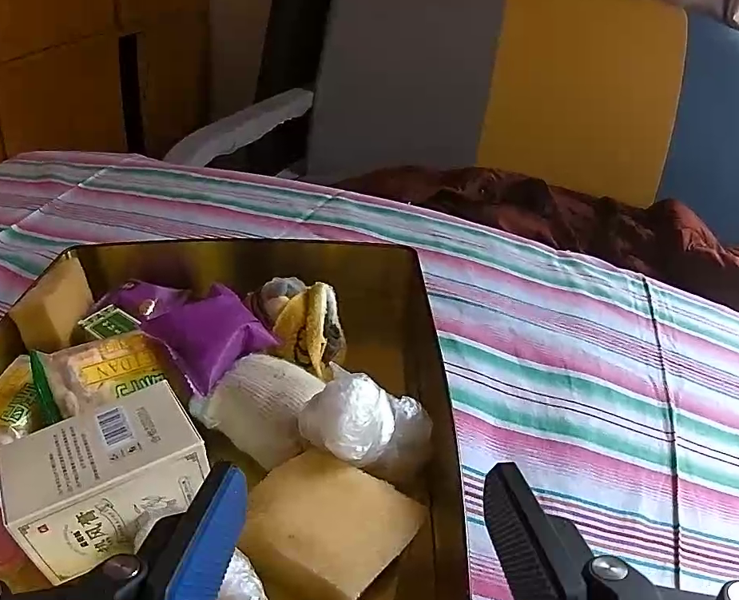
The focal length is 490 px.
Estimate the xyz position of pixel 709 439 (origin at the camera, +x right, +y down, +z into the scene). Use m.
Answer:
(0.251, 0.097, 0.287)

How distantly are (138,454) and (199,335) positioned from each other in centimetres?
8.0

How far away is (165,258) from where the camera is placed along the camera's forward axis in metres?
0.35

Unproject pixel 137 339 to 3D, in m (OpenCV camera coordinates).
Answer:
(-0.130, 0.021, 0.253)

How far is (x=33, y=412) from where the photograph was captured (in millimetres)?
212

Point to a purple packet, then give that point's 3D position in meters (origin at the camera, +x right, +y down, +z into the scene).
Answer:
(208,333), at (-0.086, 0.017, 0.250)

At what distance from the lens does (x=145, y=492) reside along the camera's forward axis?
0.596 ft

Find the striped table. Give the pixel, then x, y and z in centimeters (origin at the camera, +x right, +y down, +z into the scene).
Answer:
(693, 419), at (24.3, 8.5, 30.2)

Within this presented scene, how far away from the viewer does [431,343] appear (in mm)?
269

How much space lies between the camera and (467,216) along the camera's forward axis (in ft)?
2.21

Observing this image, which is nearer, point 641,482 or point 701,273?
point 641,482

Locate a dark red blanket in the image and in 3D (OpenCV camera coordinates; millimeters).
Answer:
(655,236), at (471, -112, 708)

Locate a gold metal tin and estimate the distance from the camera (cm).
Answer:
(440, 419), 23.2 cm

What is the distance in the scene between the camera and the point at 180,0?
3.715 ft

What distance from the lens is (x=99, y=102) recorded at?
3.274ft

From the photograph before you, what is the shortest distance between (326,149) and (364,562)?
1.01m

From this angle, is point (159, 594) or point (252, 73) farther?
point (252, 73)

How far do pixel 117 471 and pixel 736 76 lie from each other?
1.15 meters

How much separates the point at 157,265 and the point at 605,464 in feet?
1.13

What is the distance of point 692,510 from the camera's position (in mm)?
236

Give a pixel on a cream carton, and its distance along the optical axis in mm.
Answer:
(101, 471), 173 mm
